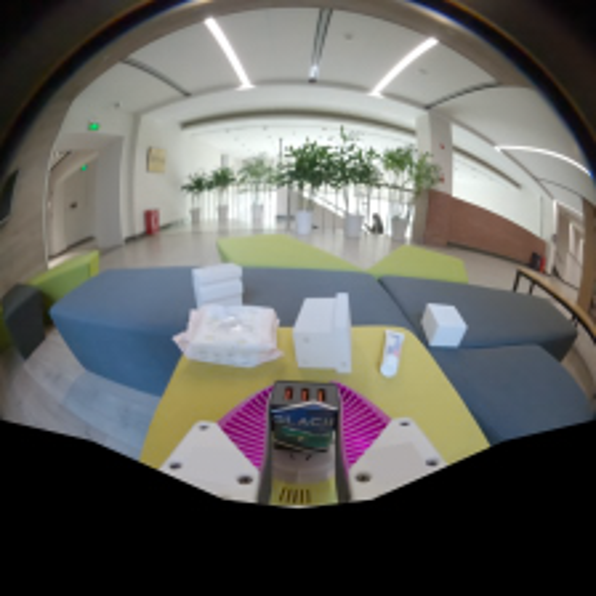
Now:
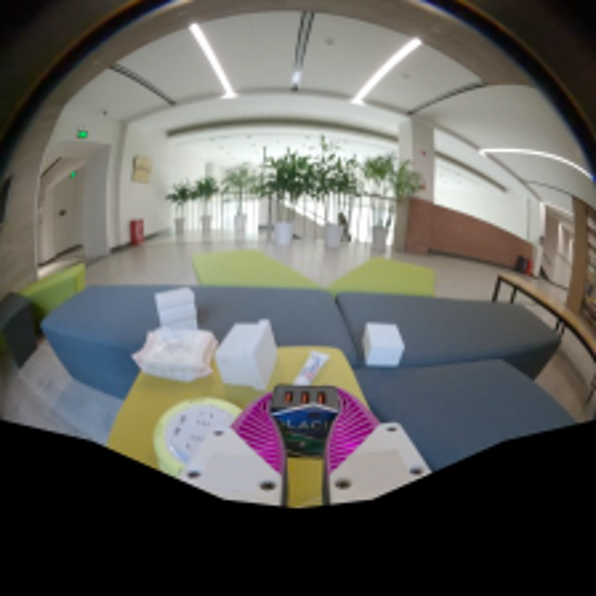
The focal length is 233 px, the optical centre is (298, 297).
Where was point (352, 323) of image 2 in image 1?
[405, 305]
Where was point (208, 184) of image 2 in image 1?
[225, 174]
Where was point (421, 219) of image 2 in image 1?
[440, 211]
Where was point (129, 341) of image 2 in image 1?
[158, 325]
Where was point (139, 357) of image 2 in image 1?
[183, 340]
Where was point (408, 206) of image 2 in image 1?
[427, 198]
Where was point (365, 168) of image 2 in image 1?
[385, 160]
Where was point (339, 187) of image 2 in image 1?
[360, 177]
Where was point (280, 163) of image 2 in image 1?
[300, 153]
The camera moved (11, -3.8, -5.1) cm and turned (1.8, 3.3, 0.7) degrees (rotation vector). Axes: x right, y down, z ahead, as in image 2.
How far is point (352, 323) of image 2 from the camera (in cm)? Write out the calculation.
Match in image 1: (405, 305)
Lens distortion: too large to triangulate
Depth by eye ≈ 69.2 cm
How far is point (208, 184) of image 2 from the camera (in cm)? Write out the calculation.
Match in image 1: (225, 174)
Lens distortion: too large to triangulate
Depth by eye ≈ 528.5 cm
